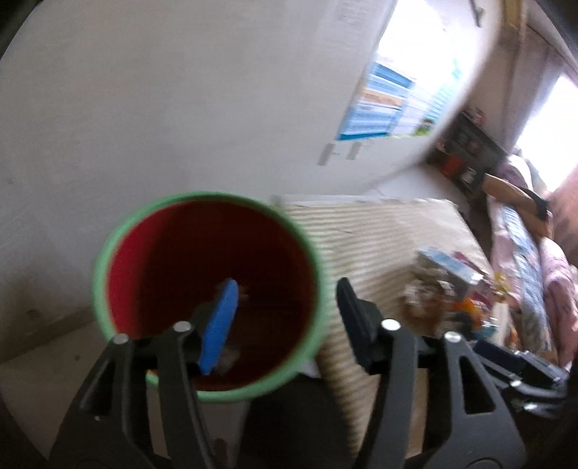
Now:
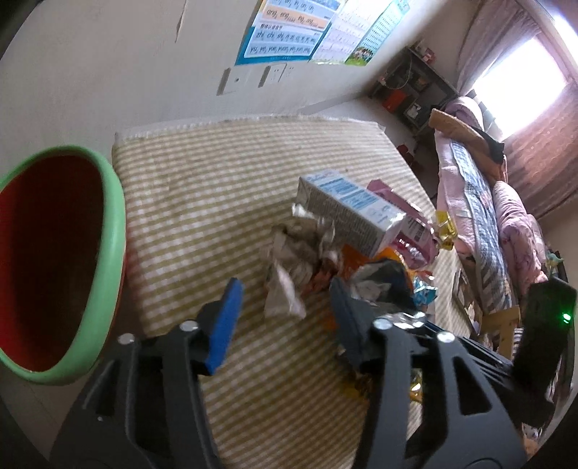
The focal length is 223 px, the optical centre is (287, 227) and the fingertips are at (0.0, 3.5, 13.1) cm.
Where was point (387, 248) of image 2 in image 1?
[467, 298]
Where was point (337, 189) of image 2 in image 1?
[440, 259]
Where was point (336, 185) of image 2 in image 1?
[438, 256]
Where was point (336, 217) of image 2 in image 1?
[442, 278]
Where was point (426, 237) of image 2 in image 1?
[489, 292]
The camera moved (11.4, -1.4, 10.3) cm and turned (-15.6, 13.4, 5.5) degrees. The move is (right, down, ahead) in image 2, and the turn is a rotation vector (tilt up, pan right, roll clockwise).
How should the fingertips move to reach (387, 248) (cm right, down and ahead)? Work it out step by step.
Same point in image 1: (467, 298)
Lens distortion: too large to triangulate
Depth ≈ 21.4 cm
Right of the camera ≈ 10.4 cm
Down from the camera ≈ 2.2 cm
Offset = (right, down, depth) - fingertips = (10.4, 2.2, 21.4) - (0.0, 3.5, 13.1) = (10.4, -1.3, 8.3) cm
Between the fingers? no
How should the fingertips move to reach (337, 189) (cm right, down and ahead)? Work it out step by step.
Same point in image 1: (440, 259)
Lens distortion: too large to triangulate
Depth ≈ 22.1 cm
Right of the camera ≈ 5.2 cm
Down from the camera ≈ -3.8 cm
Offset = (right, down, depth) - fingertips = (5.2, -3.8, 22.1) - (0.0, 3.5, 13.1) = (5.2, -7.3, 9.0) cm
Between the fingers? no
